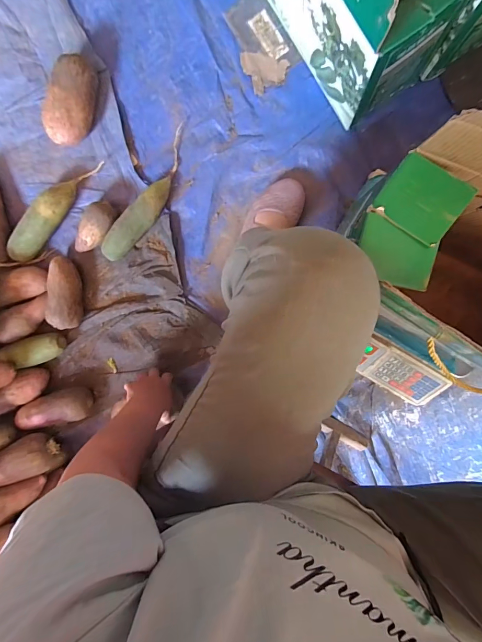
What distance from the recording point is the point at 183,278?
2.357ft

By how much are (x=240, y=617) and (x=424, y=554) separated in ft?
1.02

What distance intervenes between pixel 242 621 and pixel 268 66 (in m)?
0.78

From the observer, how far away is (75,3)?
0.65 meters

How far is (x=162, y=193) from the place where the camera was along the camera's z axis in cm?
66.9

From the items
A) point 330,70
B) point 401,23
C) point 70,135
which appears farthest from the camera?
point 70,135

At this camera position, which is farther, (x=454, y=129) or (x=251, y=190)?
(x=251, y=190)

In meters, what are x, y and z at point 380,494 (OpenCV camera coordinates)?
(0.172, 0.213, 0.431)

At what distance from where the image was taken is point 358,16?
15.30 inches

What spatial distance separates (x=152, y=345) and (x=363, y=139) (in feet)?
1.88

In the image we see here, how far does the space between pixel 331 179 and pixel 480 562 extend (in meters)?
0.61

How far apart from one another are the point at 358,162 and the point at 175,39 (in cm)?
40.8

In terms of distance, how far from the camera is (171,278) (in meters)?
0.70

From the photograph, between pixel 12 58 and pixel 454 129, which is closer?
pixel 454 129

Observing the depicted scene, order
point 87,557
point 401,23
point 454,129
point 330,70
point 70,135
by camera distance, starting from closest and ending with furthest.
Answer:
point 87,557
point 454,129
point 401,23
point 330,70
point 70,135

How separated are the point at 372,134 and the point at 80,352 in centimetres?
72.6

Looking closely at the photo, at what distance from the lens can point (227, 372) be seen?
11.34 inches

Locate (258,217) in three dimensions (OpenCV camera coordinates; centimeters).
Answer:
(3.2, -19.0, 64.6)

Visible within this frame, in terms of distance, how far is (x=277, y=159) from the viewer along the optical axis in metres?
0.67

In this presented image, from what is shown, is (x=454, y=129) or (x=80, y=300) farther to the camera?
(x=80, y=300)

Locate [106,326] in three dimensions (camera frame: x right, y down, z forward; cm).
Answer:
(-28.1, 1.1, 73.4)

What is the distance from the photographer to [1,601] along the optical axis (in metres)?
0.15

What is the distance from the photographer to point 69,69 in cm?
60.7
